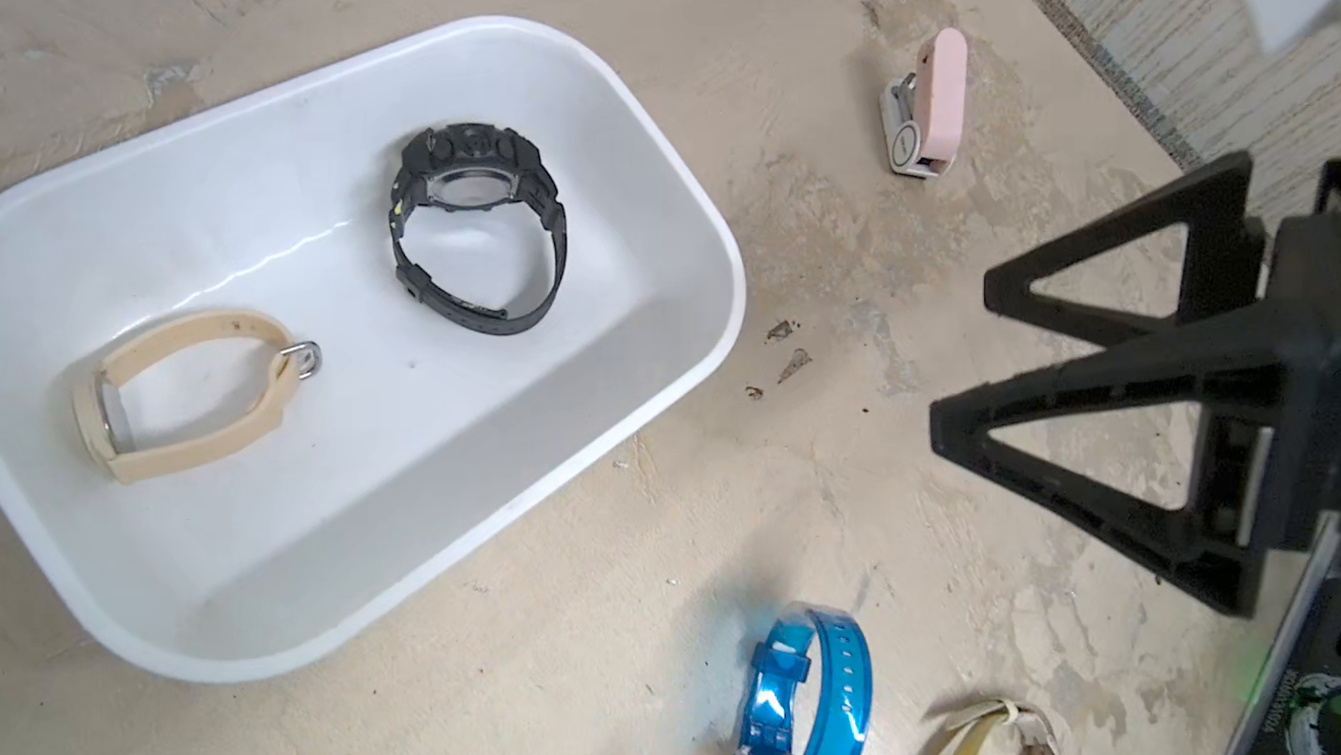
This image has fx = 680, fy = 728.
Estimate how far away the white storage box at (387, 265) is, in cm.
22.5
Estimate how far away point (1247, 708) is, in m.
0.358
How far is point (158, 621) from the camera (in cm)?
19.8
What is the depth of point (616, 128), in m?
0.293
